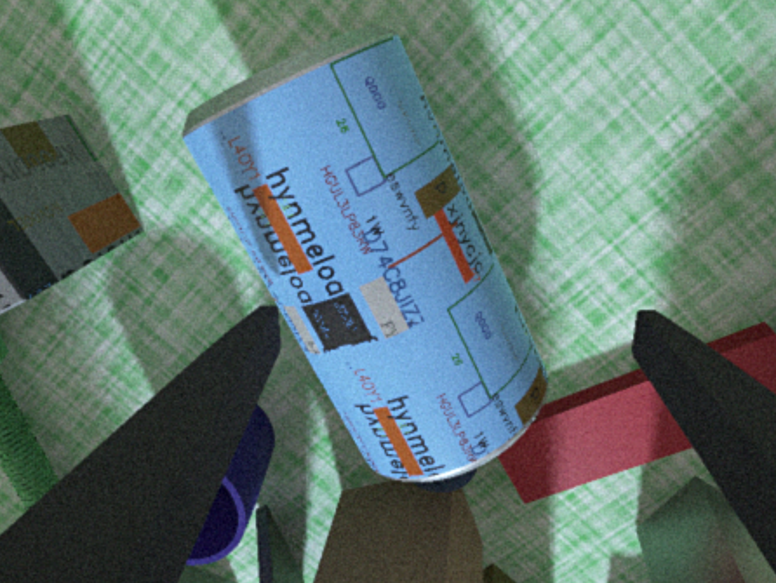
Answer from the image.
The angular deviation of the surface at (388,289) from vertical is 75 deg.
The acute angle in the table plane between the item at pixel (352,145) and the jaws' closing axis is 65 deg.
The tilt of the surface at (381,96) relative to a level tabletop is 53 deg.
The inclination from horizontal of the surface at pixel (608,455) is 0 deg.
